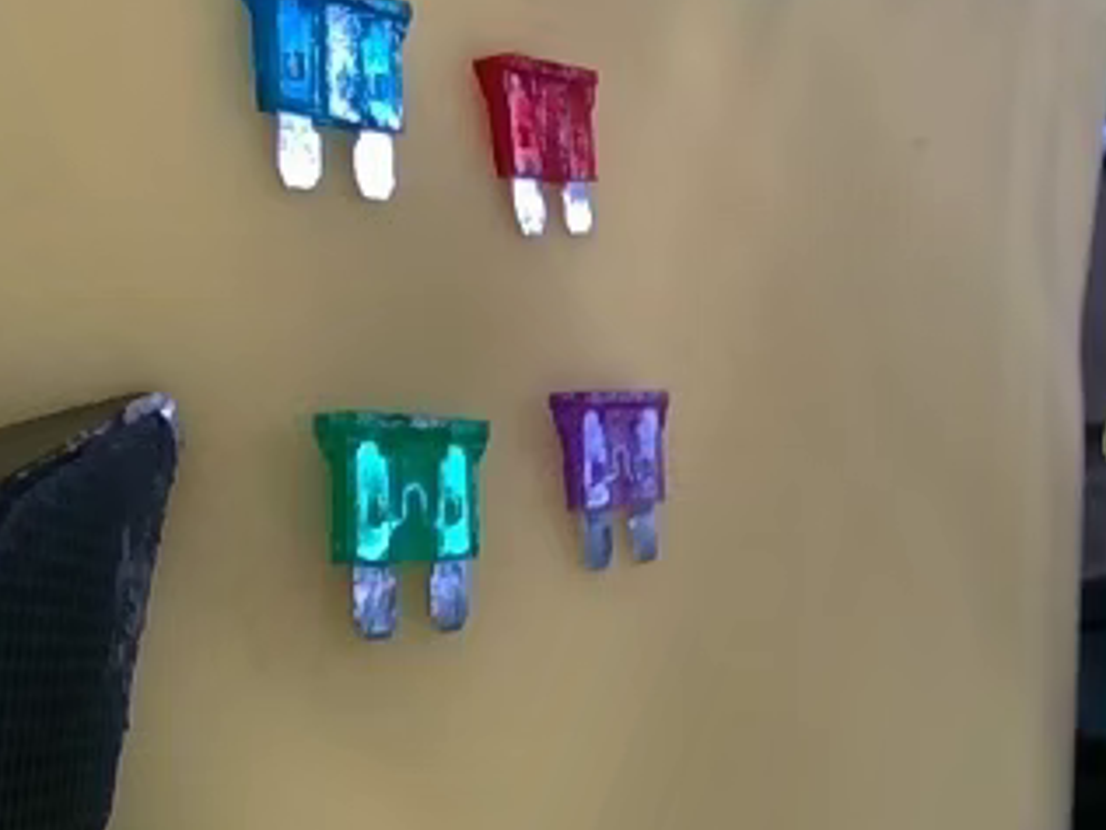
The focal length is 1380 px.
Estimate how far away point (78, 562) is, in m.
0.079
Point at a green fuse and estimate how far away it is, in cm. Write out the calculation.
Position in the image: (400, 474)
Edge pixels: (389, 637), (403, 413)
Size in the image = sqrt((403 - 389)^2 + (637 - 413)^2) = 224 px
Real size: about 1.9 cm
Depth = focal length * real size / size in the image = 1380 * 1.9 / 224 = 11.7 cm
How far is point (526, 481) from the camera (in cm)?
14.0
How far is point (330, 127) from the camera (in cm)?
12.6
